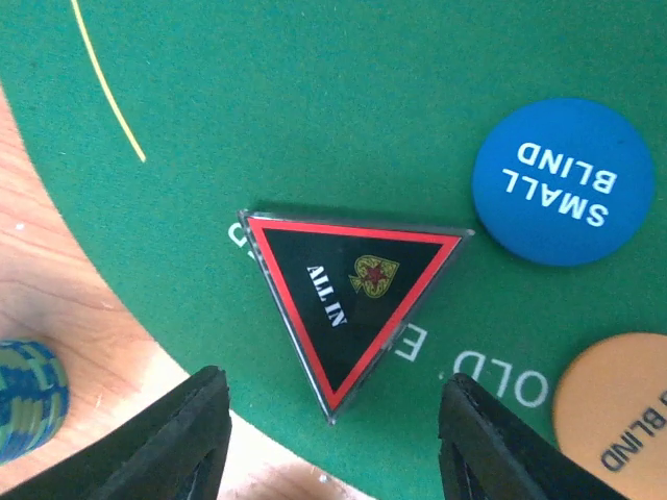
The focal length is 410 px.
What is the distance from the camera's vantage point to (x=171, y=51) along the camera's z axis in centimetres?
13.7

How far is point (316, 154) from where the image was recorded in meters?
0.130

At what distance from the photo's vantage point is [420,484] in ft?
0.401

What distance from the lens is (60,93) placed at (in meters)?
0.143

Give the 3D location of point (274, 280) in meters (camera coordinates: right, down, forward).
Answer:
(-0.017, 0.009, 0.119)

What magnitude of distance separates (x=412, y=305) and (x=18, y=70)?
160mm

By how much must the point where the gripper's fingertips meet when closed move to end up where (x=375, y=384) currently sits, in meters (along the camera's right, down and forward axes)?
(0.012, 0.008, 0.030)

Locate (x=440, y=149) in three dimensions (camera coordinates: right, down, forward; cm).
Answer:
(3.2, -3.0, 12.4)

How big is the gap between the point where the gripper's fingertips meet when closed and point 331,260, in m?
0.037

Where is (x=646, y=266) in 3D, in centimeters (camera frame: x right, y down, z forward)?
(8.9, 0.5, 11.6)

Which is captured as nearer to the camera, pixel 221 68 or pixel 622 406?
pixel 622 406

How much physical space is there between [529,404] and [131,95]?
16.2 cm

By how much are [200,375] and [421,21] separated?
0.119m

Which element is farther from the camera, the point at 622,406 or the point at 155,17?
the point at 155,17

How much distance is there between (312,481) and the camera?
0.422ft

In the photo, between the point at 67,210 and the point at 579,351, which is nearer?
the point at 579,351

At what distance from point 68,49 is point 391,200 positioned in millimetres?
126

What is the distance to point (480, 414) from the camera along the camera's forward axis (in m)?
0.070

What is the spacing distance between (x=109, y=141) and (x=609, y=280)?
0.165 m

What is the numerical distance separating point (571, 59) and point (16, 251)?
0.195 m

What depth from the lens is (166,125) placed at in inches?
5.39

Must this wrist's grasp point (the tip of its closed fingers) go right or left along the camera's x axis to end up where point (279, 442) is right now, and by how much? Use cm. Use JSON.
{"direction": "left", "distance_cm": 1.8}

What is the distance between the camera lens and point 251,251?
0.131m

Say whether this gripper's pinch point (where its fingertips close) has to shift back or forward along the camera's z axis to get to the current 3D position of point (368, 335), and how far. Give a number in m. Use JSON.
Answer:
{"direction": "forward", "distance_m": 0.023}

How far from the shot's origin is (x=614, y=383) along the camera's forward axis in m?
0.112
